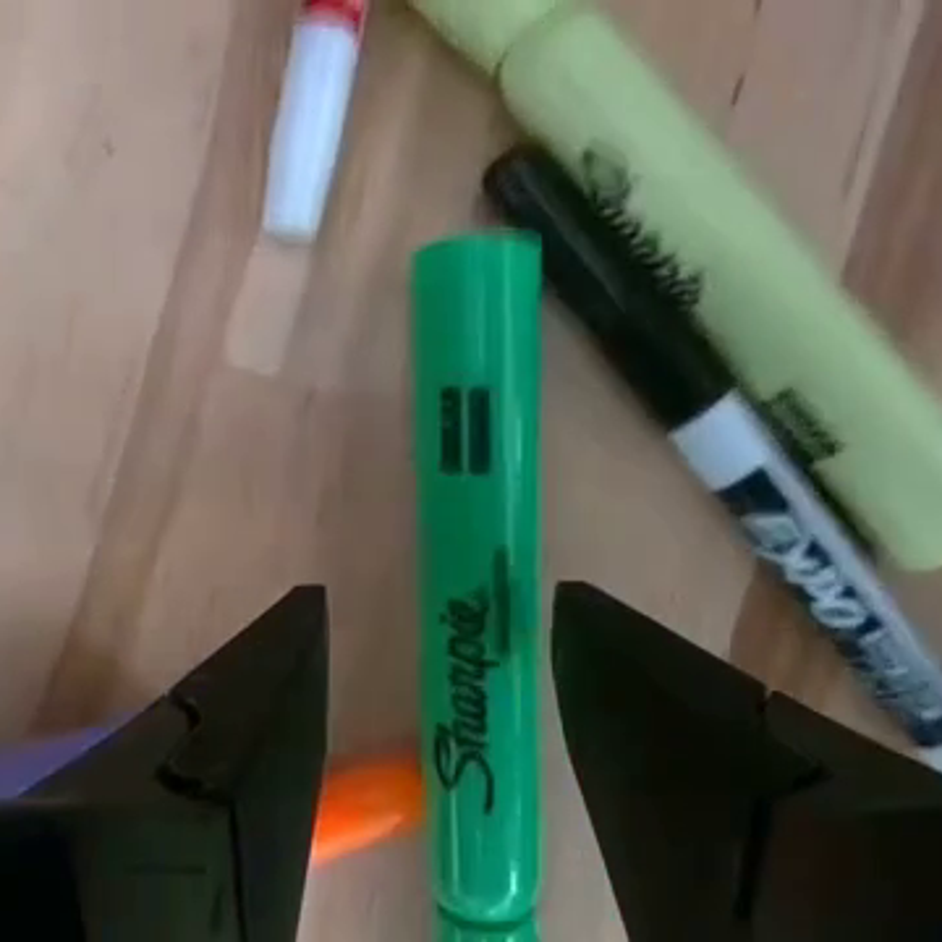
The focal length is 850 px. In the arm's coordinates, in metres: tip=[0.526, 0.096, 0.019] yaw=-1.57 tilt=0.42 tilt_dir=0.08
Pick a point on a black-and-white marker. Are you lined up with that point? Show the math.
Black-and-white marker: at (710, 433)
Where the gripper would land: (447, 612)
Gap right in the picture ≈ 0.037 m
Gap up in the picture ≈ 0.025 m
Picture right, in the arm's axes = (cos(yaw), sin(yaw)) = (cos(-1.57), sin(-1.57)) = (0.001, -1.000)
Picture up, in the arm's axes = (-sin(yaw), cos(yaw)) = (1.000, 0.001)
Move = gap right · picture right + gap up · picture up = 0.037 · (0.001, -1.000) + 0.025 · (1.000, 0.001) = (0.025, -0.037) m
Target = tip + move = (0.526, 0.096) + (0.025, -0.037) = (0.551, 0.059) m
Distance to move = √(0.025² + (-0.037)²) = 0.045 m
Lined up (within 0.02 m)? 0.045 ≥ 0.02, so no
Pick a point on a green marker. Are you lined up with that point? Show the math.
Green marker: at (474, 563)
Where the gripper would land: (447, 612)
Gap right in the picture ≈ 0.003 m
Gap up in the picture ≈ 0.007 m
Picture right, in the arm's axes = (cos(yaw), sin(yaw)) = (cos(-1.57), sin(-1.57)) = (0.001, -1.000)
Picture up, in the arm's axes = (-sin(yaw), cos(yaw)) = (1.000, 0.001)
Move = gap right · picture right + gap up · picture up = 0.003 · (0.001, -1.000) + 0.007 · (1.000, 0.001) = (0.007, -0.003) m
Target = tip + move = (0.526, 0.096) + (0.007, -0.003) = (0.533, 0.093) m
Distance to move = √(0.007² + (-0.003)²) = 0.008 m
Lined up (within 0.02 m)? 0.008 < 0.02, so yes
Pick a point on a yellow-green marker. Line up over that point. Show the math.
Yellow-green marker: at (720, 291)
Where the gripper would land: (447, 612)
Gap right in the picture ≈ 0.037 m
Gap up in the picture ≈ 0.044 m
Picture right, in the arm's axes = (cos(yaw), sin(yaw)) = (cos(-1.57), sin(-1.57)) = (0.001, -1.000)
Picture up, in the arm's axes = (-sin(yaw), cos(yaw)) = (1.000, 0.001)
Move = gap right · picture right + gap up · picture up = 0.037 · (0.001, -1.000) + 0.044 · (1.000, 0.001) = (0.044, -0.037) m
Target = tip + move = (0.526, 0.096) + (0.044, -0.037) = (0.570, 0.059) m
Distance to move = √(0.044² + (-0.037)²) = 0.057 m
Lined up before the move (within 0.02 m)? 0.057 ≥ 0.02, so no
